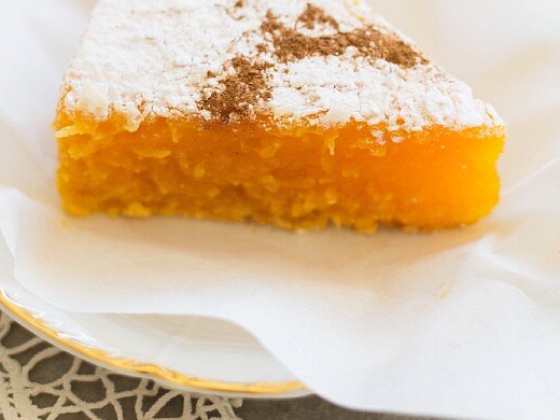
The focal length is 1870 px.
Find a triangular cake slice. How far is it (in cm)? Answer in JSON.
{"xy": [262, 98], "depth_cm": 42.0}
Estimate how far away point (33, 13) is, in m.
0.45
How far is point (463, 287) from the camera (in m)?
0.41
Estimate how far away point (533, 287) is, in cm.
40.1
